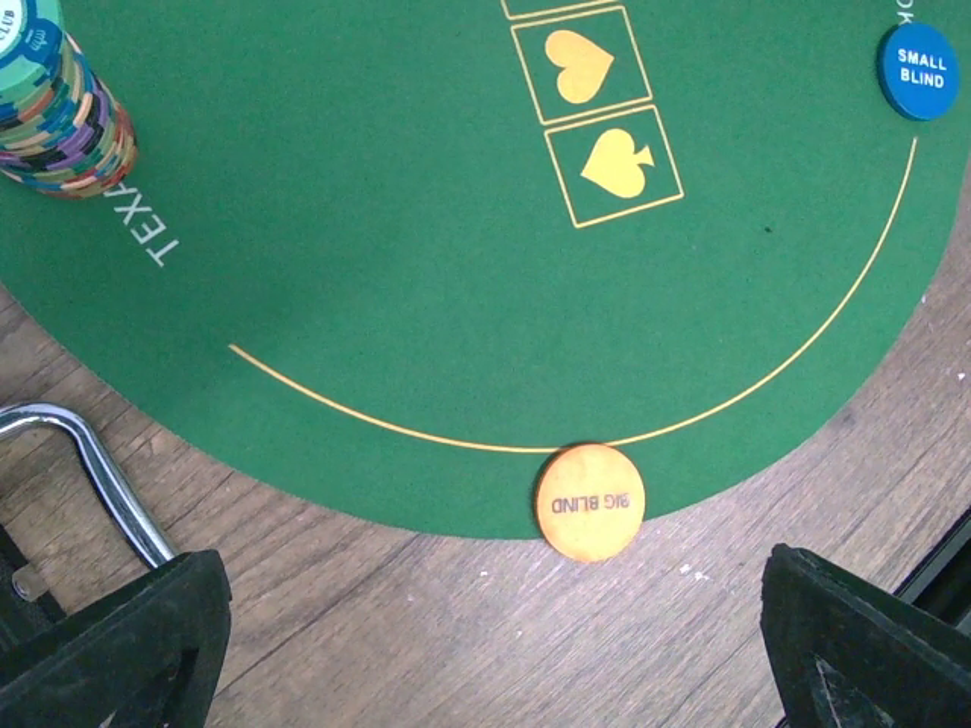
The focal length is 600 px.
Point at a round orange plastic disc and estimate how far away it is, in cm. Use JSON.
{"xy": [592, 499], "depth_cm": 24.7}
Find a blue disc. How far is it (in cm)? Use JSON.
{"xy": [918, 59], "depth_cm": 29.8}
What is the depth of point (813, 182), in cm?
28.4
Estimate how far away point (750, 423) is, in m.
0.272
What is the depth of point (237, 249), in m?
0.218
